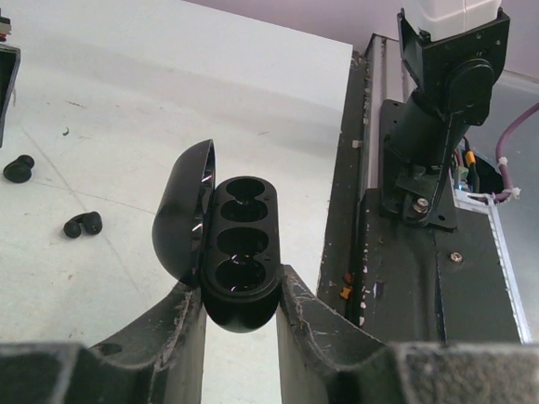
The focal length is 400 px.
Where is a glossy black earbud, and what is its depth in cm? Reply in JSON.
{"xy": [88, 218], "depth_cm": 29.2}
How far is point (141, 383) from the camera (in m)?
0.047
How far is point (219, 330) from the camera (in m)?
0.263
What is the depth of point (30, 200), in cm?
30.9
